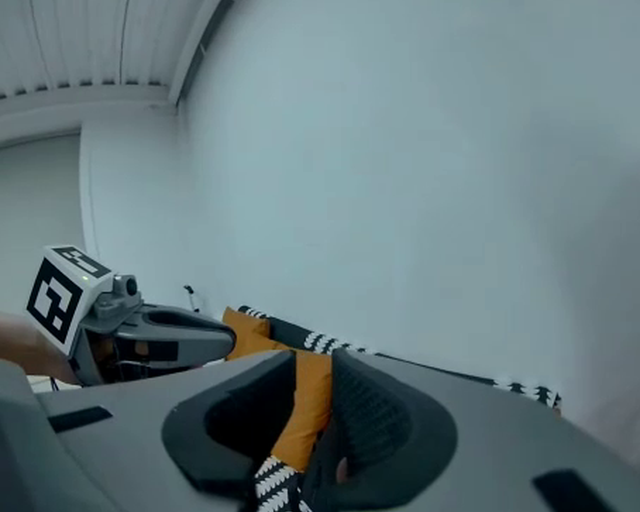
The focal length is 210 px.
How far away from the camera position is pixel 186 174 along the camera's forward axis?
192.6 cm

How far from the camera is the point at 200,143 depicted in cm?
152.1

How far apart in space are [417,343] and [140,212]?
7.881 feet

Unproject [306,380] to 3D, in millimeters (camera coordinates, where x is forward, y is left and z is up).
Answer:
(622, 38, -391)

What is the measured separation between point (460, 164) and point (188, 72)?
2.58 m

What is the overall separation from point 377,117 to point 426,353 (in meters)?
0.69

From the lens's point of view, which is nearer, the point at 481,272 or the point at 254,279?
the point at 481,272

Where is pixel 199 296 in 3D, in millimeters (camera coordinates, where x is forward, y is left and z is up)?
(1991, 1236, -438)

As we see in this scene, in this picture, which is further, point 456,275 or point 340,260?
point 340,260

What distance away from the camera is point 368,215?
2.055 feet

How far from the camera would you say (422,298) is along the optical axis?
1.834 feet

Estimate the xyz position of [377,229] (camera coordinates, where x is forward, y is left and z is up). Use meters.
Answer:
(0.616, -0.169, 0.078)

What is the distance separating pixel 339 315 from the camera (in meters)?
0.79

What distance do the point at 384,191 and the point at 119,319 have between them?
612mm

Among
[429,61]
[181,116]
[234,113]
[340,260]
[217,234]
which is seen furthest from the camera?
[181,116]

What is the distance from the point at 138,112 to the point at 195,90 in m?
0.75

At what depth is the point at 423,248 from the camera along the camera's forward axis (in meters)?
0.53

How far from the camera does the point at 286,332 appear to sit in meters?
1.03

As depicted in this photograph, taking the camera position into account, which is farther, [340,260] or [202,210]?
[202,210]

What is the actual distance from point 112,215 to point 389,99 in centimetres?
238.1

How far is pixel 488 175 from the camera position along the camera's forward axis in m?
0.38

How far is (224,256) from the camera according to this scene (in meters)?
1.47

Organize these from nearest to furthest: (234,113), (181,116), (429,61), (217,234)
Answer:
(429,61) → (234,113) → (217,234) → (181,116)
